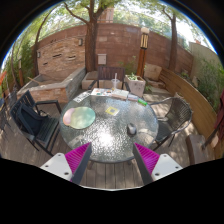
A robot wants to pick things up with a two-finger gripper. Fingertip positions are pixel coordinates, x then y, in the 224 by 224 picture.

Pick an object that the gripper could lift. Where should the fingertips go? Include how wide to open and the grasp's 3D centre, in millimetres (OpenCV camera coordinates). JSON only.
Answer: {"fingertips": [[125, 129], [137, 130]], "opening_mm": 82, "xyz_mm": [124, 118, 551]}

